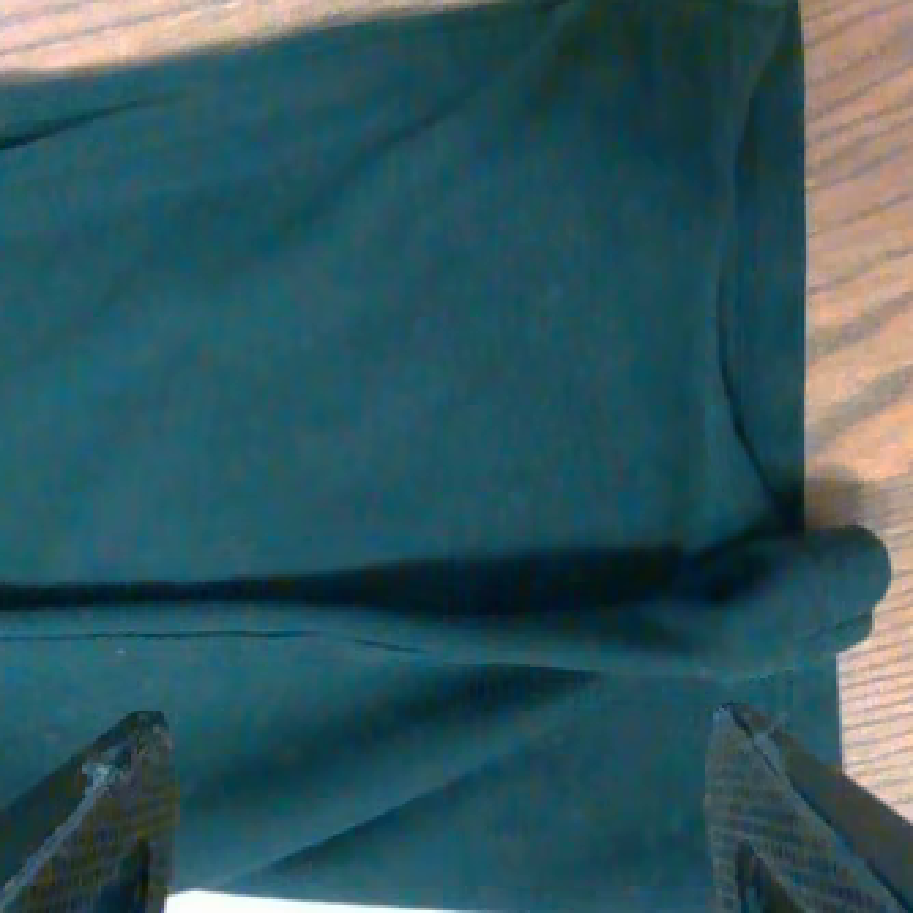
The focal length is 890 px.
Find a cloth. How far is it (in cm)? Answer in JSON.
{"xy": [209, 389], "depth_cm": 28.4}
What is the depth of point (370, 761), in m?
0.278
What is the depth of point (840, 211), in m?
0.257
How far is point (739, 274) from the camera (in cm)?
26.1
